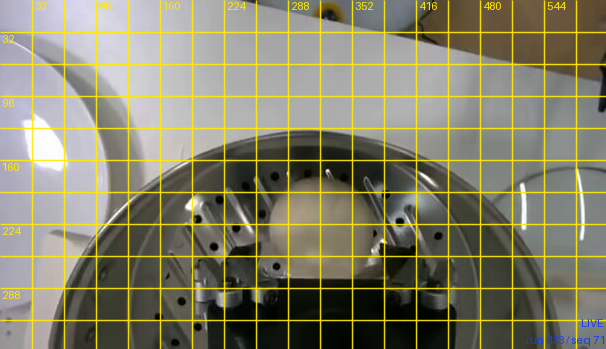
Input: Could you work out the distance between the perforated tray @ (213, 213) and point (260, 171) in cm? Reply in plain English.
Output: Measured point to point, the perforated tray @ (213, 213) and point (260, 171) are 5.0 centimeters apart.
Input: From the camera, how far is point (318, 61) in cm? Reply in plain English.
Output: The distance between the camera and point (318, 61) comes out to 36.4 centimeters.
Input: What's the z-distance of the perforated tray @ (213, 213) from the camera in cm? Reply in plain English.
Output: The z-distance from the camera to the perforated tray @ (213, 213) is 23.9 centimeters.
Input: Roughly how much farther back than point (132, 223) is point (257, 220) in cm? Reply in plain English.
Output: The extra depth of point (257, 220) over point (132, 223) is 4.9 centimeters.
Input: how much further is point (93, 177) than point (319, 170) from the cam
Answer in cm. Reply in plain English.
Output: The depth of point (93, 177) exceeds that of point (319, 170) by 12.7 centimeters.
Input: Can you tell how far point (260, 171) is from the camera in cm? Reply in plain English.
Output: In camera coordinates, point (260, 171) has a depth of 23.4 centimeters.
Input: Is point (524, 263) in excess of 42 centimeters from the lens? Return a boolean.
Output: False
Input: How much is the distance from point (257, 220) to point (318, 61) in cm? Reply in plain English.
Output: A string stretched from point (257, 220) to point (318, 61) would measure 21.6 centimeters.
